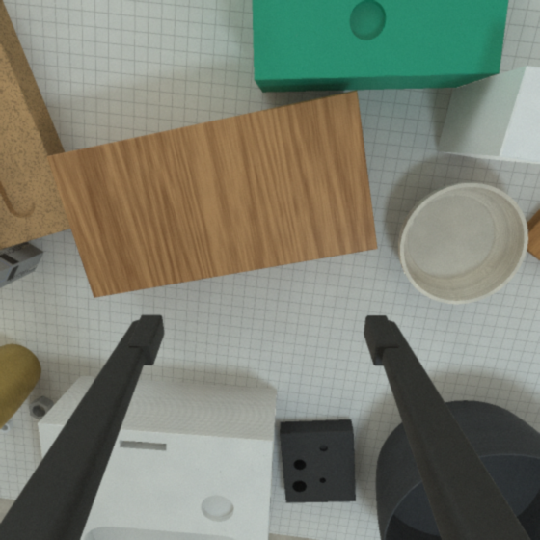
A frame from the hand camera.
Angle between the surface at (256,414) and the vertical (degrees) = 0
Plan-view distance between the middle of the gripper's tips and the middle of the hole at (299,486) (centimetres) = 22.1
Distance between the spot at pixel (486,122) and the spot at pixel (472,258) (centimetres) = 11.0
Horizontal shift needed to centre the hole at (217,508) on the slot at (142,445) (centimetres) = 7.1
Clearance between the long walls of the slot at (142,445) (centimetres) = 0.6
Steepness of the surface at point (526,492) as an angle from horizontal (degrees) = 0
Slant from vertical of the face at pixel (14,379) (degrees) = 5
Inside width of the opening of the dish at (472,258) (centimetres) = 7.5
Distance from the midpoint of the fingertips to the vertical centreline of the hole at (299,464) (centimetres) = 20.0
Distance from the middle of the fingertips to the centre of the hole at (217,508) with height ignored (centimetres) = 20.2
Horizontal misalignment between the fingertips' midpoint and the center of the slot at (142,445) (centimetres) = 17.3
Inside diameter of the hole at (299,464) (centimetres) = 1.0
